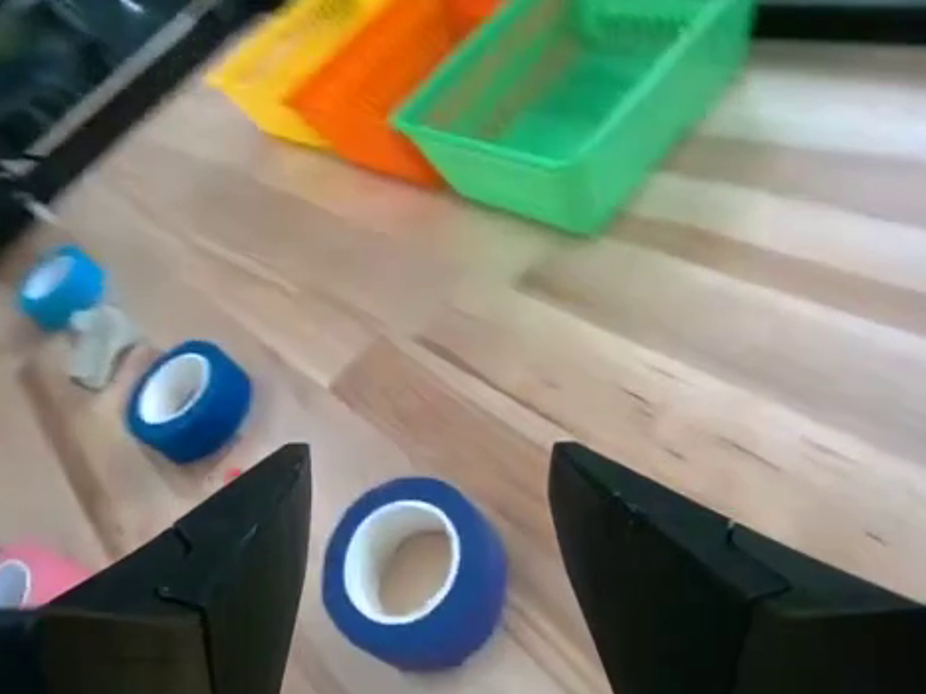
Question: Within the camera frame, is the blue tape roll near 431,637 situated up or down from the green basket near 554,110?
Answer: Down.

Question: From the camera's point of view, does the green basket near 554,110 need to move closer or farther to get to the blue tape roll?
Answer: Closer.

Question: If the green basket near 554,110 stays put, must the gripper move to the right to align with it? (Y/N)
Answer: Y.

